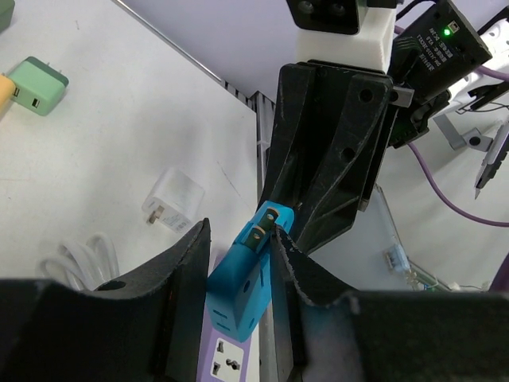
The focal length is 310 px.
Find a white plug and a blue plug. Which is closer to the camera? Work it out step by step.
White plug: pixel (172, 203), depth ≈ 33.7 cm
Blue plug: pixel (239, 296), depth ≈ 13.6 cm
Compare the depths: 13.6 < 33.7
Answer: blue plug
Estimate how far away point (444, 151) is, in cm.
98.5
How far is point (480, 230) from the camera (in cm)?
128.3
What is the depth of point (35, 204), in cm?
26.9
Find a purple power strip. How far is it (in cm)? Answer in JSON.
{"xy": [207, 348], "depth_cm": 28.0}
